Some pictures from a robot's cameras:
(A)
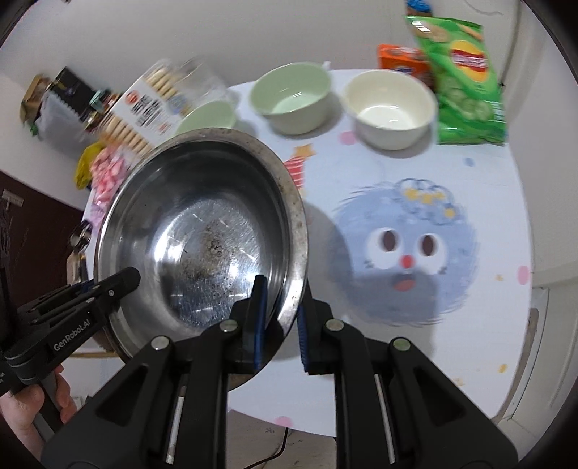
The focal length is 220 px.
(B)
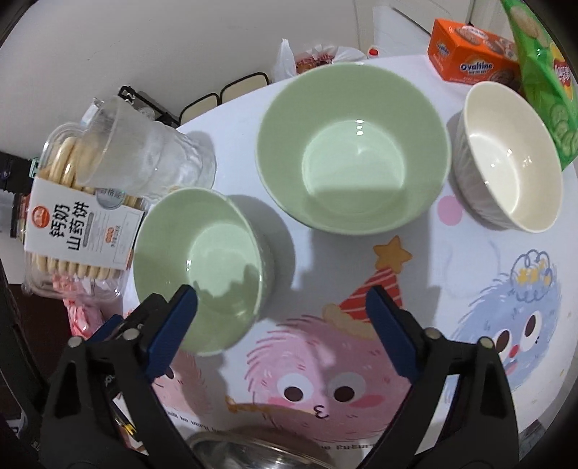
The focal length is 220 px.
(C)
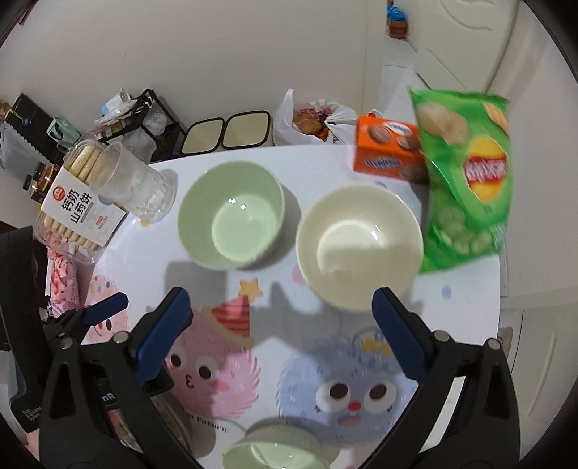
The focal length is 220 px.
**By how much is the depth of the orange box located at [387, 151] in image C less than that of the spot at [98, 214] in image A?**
113 mm.

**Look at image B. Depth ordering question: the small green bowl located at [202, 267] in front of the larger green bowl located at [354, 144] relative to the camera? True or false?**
False.

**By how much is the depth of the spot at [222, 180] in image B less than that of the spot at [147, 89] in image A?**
79 mm.

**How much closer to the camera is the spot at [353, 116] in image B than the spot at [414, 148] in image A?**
83 mm.

